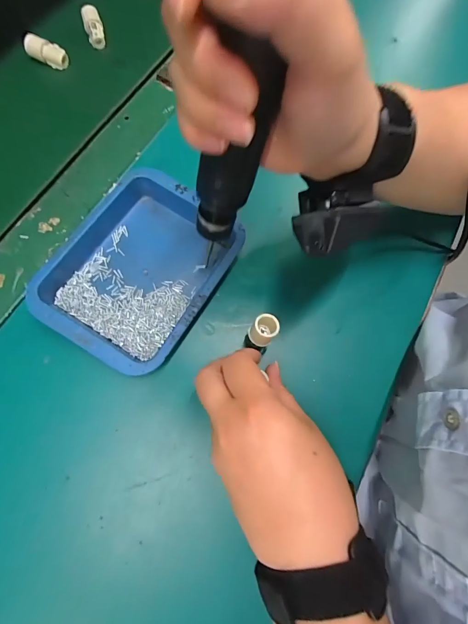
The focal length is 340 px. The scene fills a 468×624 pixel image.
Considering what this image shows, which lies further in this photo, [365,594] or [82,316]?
[82,316]

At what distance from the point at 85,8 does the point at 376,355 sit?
47.8 centimetres

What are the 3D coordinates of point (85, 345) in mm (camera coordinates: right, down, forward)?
(-110, 25, 250)

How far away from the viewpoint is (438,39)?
2.126 feet

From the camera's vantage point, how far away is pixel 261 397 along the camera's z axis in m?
0.20

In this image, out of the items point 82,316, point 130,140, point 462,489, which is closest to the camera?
point 462,489

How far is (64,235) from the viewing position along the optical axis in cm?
29.6

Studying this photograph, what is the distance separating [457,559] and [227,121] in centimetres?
21.7

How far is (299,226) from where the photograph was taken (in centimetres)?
21.1

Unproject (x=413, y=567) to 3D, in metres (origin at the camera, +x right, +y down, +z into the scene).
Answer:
(0.097, 0.139, 0.183)

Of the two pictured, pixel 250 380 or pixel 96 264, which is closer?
pixel 250 380

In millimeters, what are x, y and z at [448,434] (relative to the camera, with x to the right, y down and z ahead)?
(114, 65, 179)

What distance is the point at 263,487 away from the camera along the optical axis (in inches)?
7.31

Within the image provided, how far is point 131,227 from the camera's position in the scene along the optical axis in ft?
0.99

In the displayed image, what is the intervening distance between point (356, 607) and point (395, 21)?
2.699 feet

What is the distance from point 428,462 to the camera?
185 mm

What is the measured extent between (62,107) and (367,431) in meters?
0.46

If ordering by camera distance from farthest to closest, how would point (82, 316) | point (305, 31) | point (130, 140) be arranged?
1. point (130, 140)
2. point (82, 316)
3. point (305, 31)

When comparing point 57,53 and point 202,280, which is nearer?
point 202,280

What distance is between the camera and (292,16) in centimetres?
10.9

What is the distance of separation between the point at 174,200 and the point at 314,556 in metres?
0.28

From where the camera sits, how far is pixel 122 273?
0.29 metres

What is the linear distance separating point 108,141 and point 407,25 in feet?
2.05
